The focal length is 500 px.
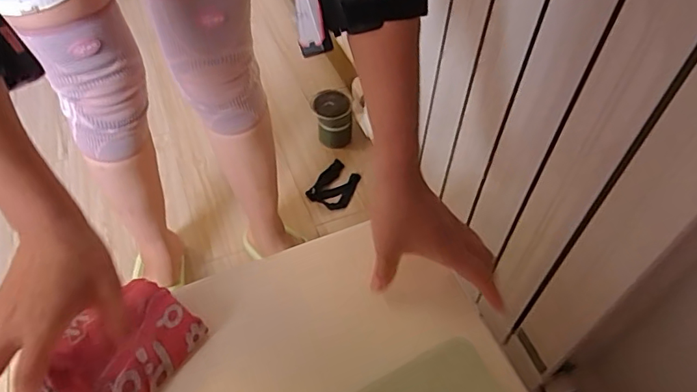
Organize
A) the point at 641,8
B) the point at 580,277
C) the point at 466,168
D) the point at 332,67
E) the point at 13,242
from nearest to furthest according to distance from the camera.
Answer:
1. the point at 641,8
2. the point at 580,277
3. the point at 466,168
4. the point at 13,242
5. the point at 332,67

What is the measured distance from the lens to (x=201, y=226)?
1.06 meters

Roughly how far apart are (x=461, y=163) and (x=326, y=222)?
1.173 ft

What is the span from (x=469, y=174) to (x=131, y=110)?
20.11 inches

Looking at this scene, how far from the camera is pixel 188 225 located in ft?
3.48

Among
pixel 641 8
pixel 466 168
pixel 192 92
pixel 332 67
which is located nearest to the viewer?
pixel 641 8

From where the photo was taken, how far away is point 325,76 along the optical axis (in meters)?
1.32

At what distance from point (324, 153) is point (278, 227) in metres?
0.27

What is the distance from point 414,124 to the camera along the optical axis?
17.55 inches

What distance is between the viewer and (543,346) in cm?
67.9

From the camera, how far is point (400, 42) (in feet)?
1.35

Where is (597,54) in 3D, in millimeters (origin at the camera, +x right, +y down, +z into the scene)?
(217, -124, 442)

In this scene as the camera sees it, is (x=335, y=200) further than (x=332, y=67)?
No

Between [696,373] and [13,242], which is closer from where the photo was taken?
[696,373]

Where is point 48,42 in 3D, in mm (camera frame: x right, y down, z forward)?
(-340, -173, 543)

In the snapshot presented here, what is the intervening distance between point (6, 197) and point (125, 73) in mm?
279

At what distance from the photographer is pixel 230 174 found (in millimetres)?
827

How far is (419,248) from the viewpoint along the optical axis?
0.47 meters

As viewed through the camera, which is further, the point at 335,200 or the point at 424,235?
the point at 335,200

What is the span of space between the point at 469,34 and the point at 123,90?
435mm

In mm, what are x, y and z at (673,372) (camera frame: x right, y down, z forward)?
(425, 229, 705)

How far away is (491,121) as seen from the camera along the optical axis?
2.028 ft

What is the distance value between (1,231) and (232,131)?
619mm
